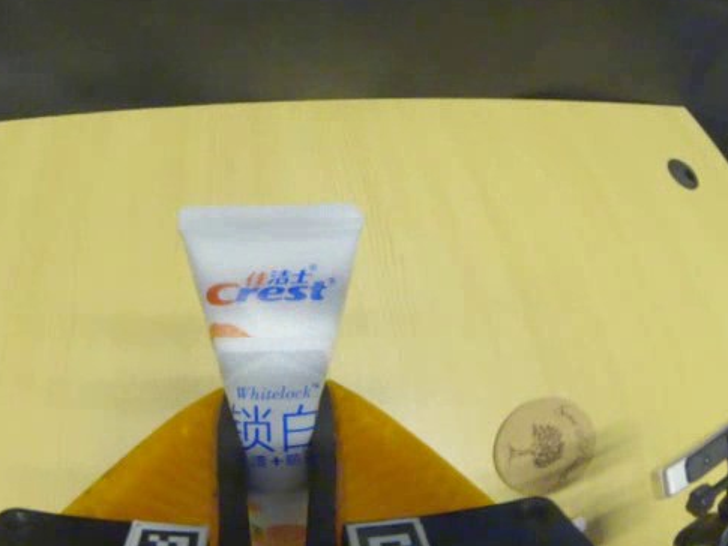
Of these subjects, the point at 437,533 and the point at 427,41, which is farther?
the point at 427,41

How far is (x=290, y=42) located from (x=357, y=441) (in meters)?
0.52

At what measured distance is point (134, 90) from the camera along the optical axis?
51.7 centimetres

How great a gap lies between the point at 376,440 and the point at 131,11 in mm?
539

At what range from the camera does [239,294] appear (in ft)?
0.38

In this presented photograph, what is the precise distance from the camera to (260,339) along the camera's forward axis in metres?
0.12

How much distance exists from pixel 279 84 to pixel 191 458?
552 millimetres

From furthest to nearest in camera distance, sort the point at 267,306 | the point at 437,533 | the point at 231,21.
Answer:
1. the point at 231,21
2. the point at 267,306
3. the point at 437,533

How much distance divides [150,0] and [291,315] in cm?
49.2

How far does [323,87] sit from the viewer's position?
0.57 meters

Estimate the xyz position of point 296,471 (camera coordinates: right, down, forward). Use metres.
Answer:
(-0.016, 0.063, 0.123)

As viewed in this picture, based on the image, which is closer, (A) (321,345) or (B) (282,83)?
(A) (321,345)

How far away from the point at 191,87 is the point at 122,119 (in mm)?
102

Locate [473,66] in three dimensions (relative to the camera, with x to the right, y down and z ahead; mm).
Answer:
(155, -295, 564)

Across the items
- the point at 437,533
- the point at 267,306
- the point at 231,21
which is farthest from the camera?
the point at 231,21

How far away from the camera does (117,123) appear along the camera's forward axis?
516mm

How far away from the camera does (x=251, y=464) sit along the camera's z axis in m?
0.12

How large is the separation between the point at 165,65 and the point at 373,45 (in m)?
0.26

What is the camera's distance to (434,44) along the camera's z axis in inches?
20.67

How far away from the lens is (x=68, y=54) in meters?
0.44

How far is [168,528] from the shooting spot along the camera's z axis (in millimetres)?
74

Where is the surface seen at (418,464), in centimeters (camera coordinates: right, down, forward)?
(1.5, 5.3, 10.9)

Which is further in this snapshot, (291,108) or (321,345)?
(291,108)
